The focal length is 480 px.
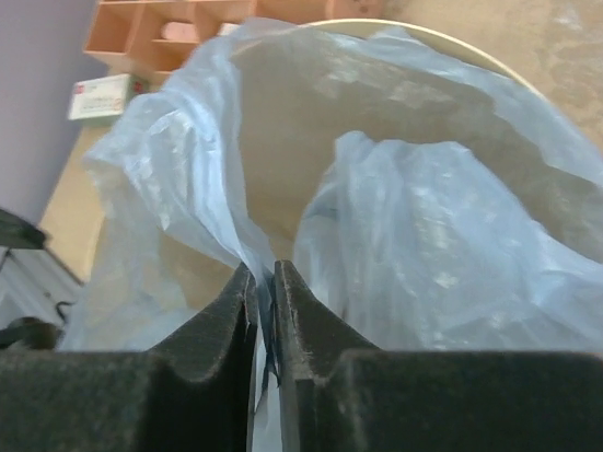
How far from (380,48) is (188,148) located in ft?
0.293

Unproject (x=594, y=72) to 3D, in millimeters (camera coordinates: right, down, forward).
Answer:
(222, -116, 371)

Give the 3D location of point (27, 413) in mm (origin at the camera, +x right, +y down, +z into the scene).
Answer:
(-18, 12, 30)

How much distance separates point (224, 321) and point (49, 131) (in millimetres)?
704

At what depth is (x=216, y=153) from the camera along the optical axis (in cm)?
14.3

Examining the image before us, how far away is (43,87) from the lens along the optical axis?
2.107ft

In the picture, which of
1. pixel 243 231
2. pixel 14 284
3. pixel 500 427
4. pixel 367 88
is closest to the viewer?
pixel 500 427

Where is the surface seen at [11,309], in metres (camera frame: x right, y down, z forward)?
(-0.431, 0.124, 0.677)

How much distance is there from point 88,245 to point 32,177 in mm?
166

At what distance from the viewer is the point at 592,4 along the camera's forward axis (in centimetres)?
37.9

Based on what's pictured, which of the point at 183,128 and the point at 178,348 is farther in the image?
the point at 183,128

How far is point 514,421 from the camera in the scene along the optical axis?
32mm

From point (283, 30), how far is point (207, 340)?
149mm

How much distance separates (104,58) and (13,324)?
318 millimetres

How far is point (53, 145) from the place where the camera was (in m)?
0.691

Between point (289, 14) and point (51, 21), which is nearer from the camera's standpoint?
point (289, 14)

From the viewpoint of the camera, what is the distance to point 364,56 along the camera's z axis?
0.192 metres

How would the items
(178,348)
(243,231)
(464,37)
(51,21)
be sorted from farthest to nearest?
1. (51,21)
2. (464,37)
3. (243,231)
4. (178,348)

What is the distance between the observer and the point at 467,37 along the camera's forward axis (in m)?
0.422

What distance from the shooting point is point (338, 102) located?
20.9cm

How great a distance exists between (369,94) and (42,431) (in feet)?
0.630

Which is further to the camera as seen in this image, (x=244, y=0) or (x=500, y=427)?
(x=244, y=0)

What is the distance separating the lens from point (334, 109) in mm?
212
